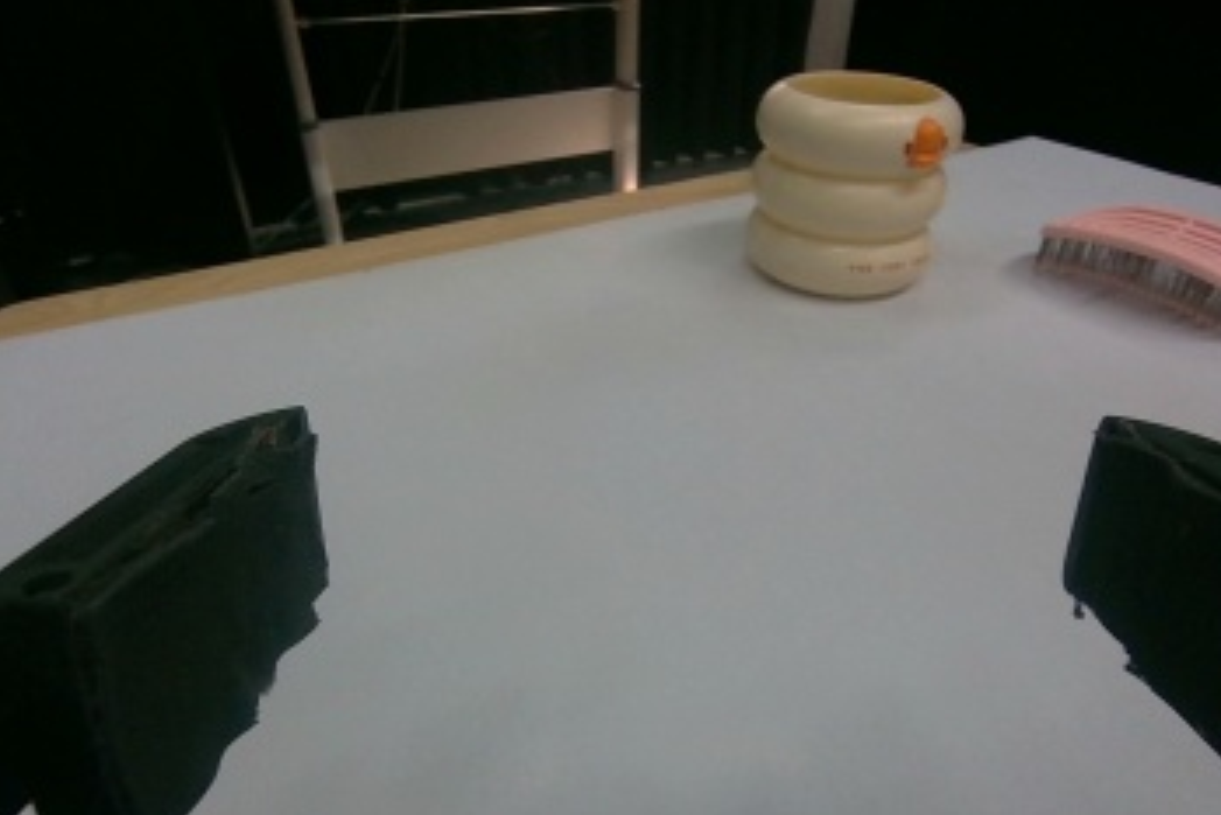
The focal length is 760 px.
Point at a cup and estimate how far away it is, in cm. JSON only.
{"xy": [855, 127], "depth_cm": 35.9}
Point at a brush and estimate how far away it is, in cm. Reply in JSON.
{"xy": [1177, 257], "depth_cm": 37.7}
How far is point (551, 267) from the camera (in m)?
0.440
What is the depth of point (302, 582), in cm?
8.2
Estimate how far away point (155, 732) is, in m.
0.061
